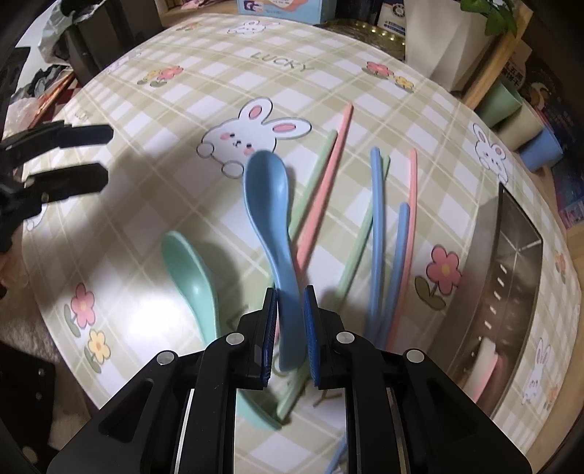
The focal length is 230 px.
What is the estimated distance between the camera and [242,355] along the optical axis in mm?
72

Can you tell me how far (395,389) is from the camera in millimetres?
61

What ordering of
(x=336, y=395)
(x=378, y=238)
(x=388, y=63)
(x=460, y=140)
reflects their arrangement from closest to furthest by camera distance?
(x=336, y=395) → (x=378, y=238) → (x=460, y=140) → (x=388, y=63)

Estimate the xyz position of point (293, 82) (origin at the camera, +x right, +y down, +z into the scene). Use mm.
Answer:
(6, -182, 210)

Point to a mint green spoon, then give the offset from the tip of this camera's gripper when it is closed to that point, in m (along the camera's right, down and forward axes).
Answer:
[190,266], offset (-0.064, -0.021, 0.006)

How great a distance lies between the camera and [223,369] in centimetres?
6.2

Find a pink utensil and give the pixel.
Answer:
(485, 384)

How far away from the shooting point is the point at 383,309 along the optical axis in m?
0.143

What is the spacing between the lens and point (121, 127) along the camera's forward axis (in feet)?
0.634

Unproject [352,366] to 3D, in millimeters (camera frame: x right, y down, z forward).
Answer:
(21, 41, 64)

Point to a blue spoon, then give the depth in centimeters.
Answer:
(268, 197), 15.7 centimeters

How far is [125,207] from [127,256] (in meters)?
0.047

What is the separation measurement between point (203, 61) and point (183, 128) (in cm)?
15.5

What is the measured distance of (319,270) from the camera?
0.493 ft

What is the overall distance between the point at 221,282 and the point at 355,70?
0.298 metres

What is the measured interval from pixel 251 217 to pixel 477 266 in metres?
0.177

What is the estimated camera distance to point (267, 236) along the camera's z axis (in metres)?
0.148

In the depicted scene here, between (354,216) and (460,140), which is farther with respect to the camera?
(460,140)

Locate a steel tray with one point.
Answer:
(511, 277)

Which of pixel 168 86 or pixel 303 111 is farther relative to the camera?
pixel 168 86

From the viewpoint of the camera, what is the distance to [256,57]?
230 mm
